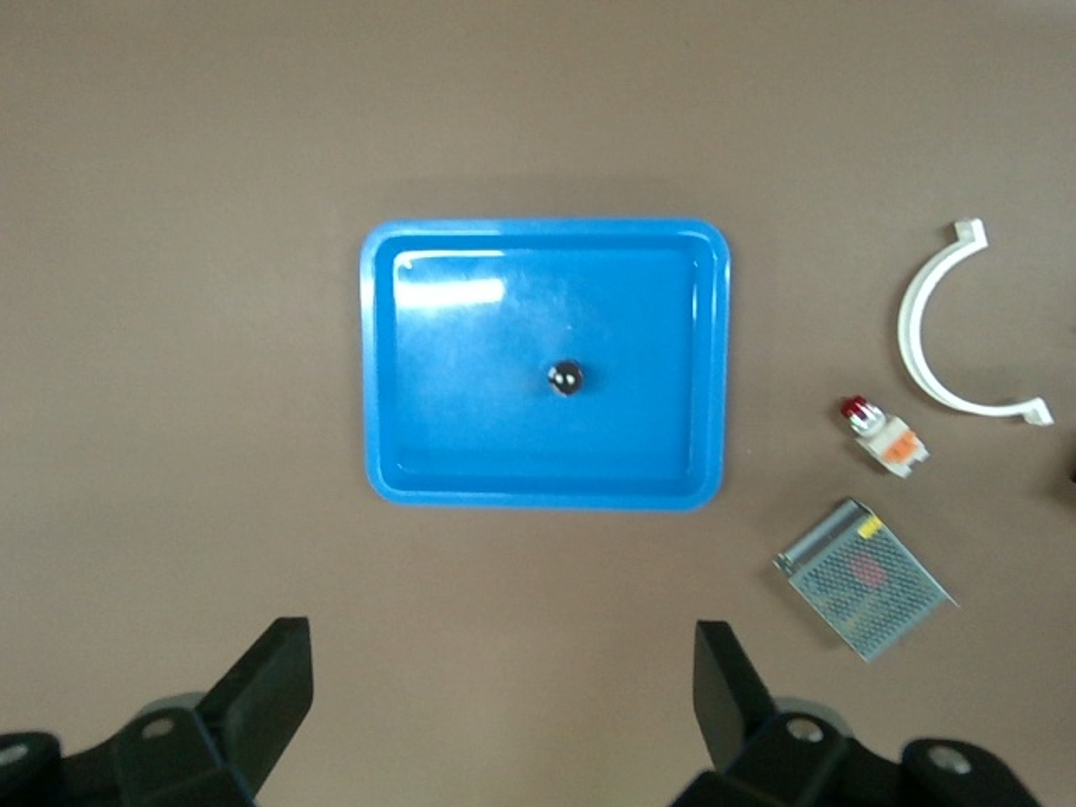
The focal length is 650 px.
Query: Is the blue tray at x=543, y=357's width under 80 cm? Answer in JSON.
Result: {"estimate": true}
